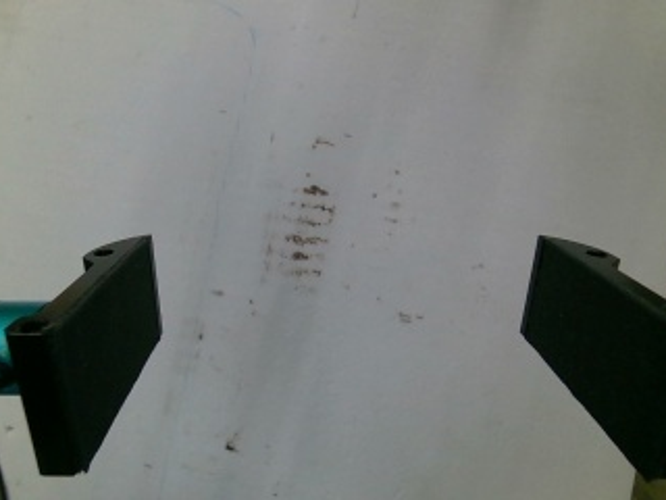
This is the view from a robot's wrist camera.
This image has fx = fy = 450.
Distance from the spot at pixel (373, 67) to the spot at pixel (17, 346) in inches? A rough figure will do. -> About 11 inches.
How far is the spot at pixel (373, 67) from me, looking through this camera in inches? A rough figure will do. -> About 12 inches.
Between the spot at pixel (259, 446) and the spot at pixel (17, 346), which is further from where the shot was taken? -> The spot at pixel (259, 446).
What's the depth of the spot at pixel (282, 457) in this frame in inches? A rough figure will do. -> About 12 inches.
What depth would a depth sensor at the camera report for the spot at pixel (265, 442) in inches? A rough figure will do. -> About 12 inches.
